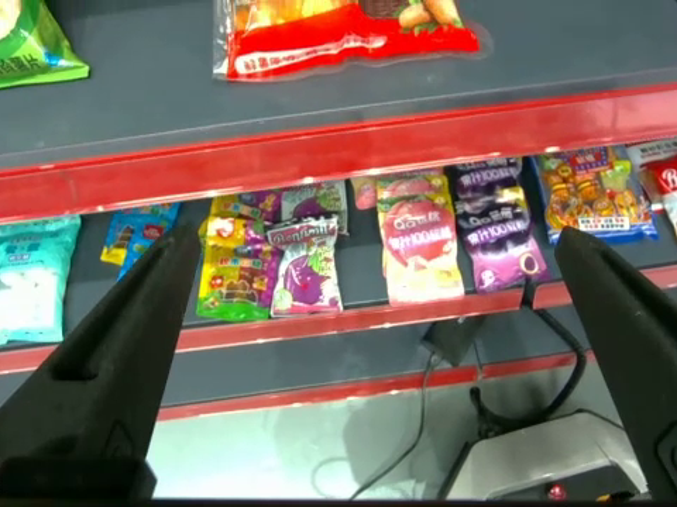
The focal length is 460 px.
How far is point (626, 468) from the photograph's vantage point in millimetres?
829

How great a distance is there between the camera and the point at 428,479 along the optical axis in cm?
102.8

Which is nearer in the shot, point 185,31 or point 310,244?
point 185,31

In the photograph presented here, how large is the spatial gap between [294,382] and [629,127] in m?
0.878

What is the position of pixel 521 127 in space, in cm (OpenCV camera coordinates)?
(12.6, -8.6, 31.7)

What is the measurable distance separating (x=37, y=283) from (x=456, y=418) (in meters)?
0.885

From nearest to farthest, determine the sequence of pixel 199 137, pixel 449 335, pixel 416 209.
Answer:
1. pixel 199 137
2. pixel 416 209
3. pixel 449 335

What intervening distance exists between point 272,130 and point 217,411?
92.0 centimetres

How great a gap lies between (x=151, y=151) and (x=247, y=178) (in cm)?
6.6

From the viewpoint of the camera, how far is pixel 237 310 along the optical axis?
67.8 centimetres

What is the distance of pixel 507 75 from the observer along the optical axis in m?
0.315

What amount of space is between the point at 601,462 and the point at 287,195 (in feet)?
2.458

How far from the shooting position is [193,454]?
1.087m

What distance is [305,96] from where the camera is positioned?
1.044ft

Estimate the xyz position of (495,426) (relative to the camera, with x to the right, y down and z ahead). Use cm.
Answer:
(35.7, 39.2, 103.5)

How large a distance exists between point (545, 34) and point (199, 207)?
59.1cm

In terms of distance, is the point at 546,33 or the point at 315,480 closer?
the point at 546,33

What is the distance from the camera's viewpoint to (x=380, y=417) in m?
1.076

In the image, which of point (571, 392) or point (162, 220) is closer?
point (162, 220)

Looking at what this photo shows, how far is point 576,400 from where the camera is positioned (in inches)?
41.97

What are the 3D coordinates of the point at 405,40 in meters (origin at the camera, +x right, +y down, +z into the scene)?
(0.047, -0.147, 0.322)

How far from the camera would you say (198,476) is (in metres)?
1.072

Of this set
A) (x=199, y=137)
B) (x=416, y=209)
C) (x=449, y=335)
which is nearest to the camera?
(x=199, y=137)
